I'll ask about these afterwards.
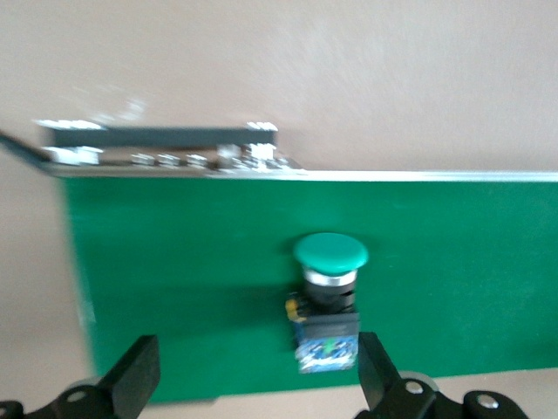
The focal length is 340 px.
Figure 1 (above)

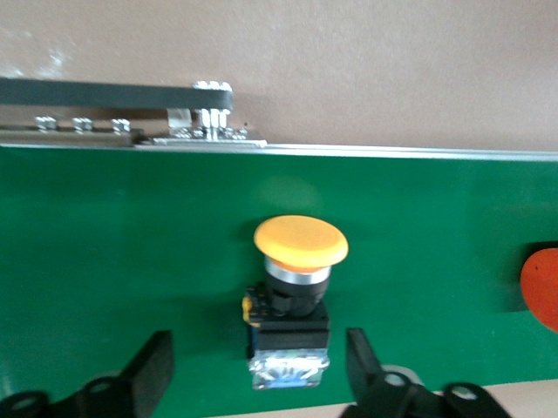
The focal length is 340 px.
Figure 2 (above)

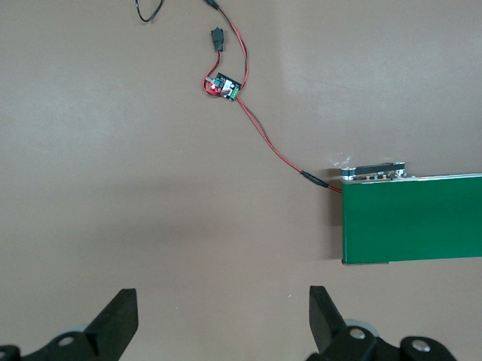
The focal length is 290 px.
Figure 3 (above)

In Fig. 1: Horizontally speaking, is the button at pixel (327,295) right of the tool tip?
yes
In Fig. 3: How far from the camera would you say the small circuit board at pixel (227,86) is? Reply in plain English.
Close to 53.9 cm.
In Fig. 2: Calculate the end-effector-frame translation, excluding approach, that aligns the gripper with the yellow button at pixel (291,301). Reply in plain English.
You'd go 1.5 cm right and 2.6 cm up.
